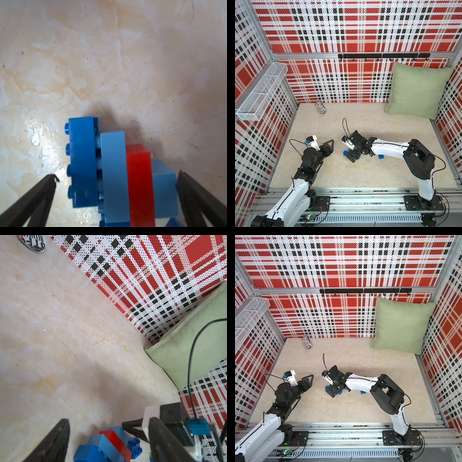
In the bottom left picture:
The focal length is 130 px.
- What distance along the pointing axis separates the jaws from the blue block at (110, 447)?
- 6.5 cm
